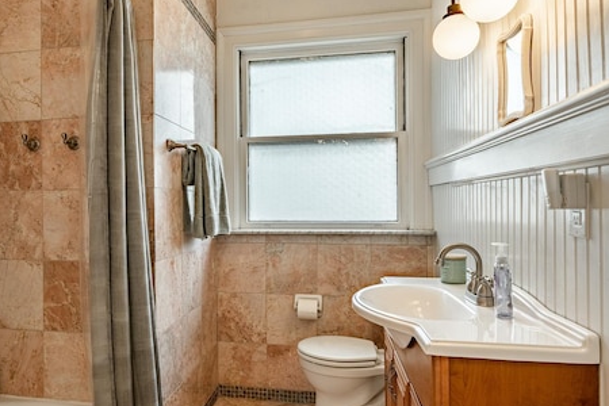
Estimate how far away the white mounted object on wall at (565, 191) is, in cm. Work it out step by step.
Edges: (543, 187), (588, 187)
Actual size: about 10.7 cm
Size in the image = 588 - 543 = 45 px
Focal length: about 420 px
Depth = focal length * actual size / size in the image = 420 * 10.7 / 45 = 99.9 cm
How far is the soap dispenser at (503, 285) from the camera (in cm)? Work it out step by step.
Edges: (501, 242), (504, 318)
Actual size: about 22.5 cm
Size in the image = sqrt((504 - 501)^2 + (318 - 242)^2) = 76 px
Depth = focal length * actual size / size in the image = 420 * 22.5 / 76 = 124.3 cm
